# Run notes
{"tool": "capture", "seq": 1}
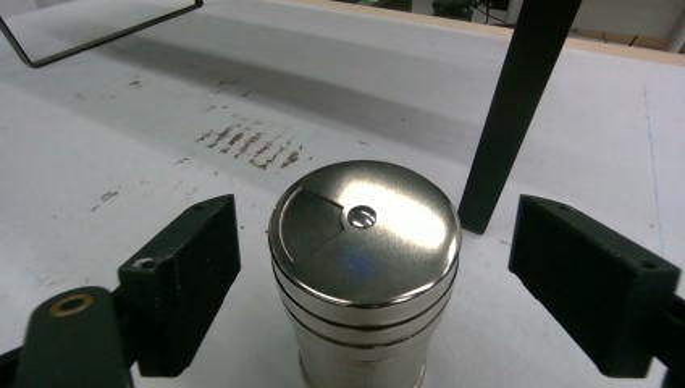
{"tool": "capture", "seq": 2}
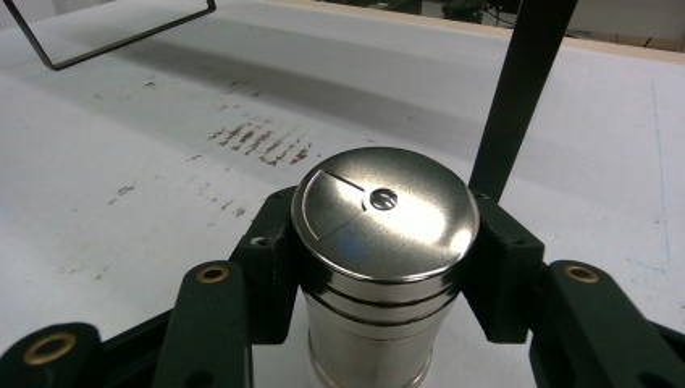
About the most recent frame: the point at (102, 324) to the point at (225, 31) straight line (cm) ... 35
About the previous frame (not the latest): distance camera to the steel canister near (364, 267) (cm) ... 7
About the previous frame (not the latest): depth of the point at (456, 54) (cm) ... 33
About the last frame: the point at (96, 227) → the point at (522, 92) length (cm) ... 21
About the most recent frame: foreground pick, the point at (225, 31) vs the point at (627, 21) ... point at (225, 31)
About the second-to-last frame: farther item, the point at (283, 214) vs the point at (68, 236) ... point at (68, 236)
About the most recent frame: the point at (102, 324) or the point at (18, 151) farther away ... point at (18, 151)
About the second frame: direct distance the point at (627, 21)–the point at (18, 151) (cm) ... 180
